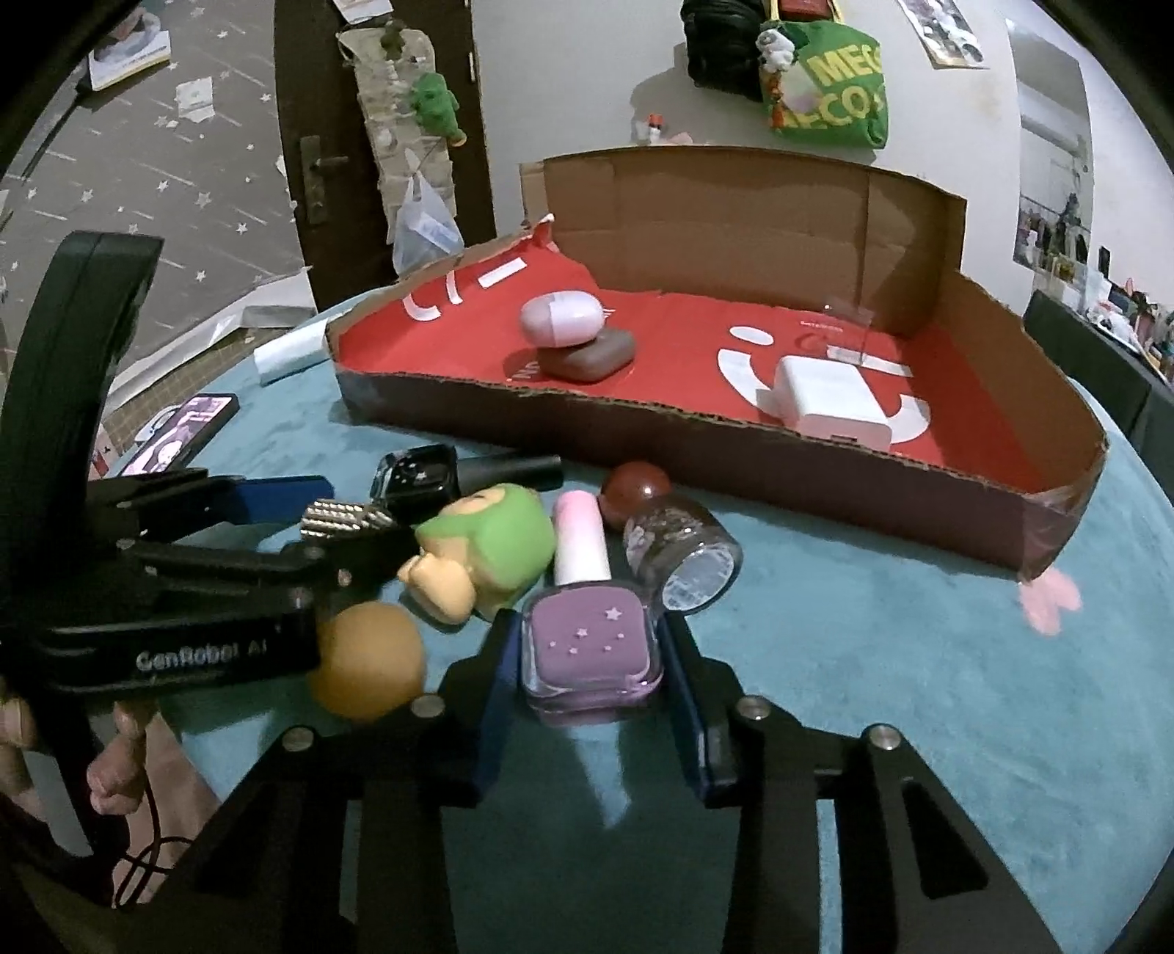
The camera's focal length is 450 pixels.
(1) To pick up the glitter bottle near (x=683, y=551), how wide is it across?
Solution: It's about 3.7 centimeters across.
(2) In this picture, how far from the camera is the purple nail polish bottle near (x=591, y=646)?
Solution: Looks like 10.5 centimeters.
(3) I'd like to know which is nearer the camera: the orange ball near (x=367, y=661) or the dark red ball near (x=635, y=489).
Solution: The orange ball, by the look of it.
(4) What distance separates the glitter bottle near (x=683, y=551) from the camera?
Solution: The glitter bottle near (x=683, y=551) sits about 12.1 centimeters away.
